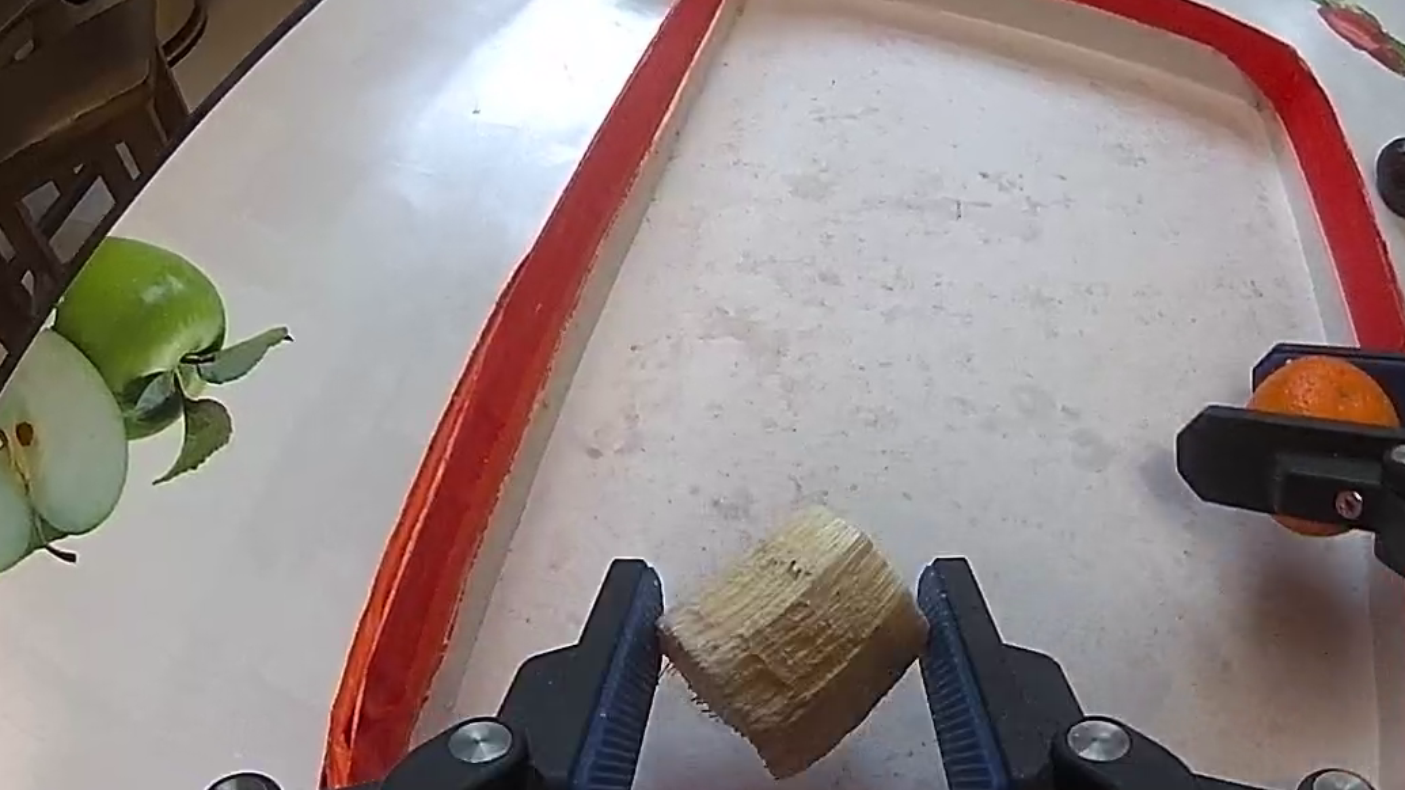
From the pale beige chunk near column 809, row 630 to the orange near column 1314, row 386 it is 5 inches.
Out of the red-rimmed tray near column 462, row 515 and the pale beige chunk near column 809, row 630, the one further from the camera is the red-rimmed tray.
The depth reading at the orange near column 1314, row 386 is 6 inches.
